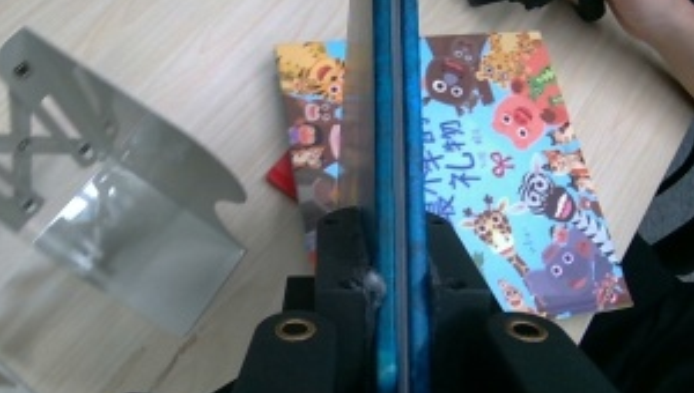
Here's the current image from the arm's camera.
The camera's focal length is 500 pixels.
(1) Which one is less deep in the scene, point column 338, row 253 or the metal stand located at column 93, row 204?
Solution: Going with point column 338, row 253.
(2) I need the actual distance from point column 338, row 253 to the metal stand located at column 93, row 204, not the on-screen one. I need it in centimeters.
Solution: Around 35.9cm, point to point.
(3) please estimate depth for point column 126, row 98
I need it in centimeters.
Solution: Maybe 25.1cm.
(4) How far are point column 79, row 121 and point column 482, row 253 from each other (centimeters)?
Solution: It's about 31.0cm.
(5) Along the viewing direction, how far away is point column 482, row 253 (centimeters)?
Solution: Roughly 40.4cm from the viewpoint.
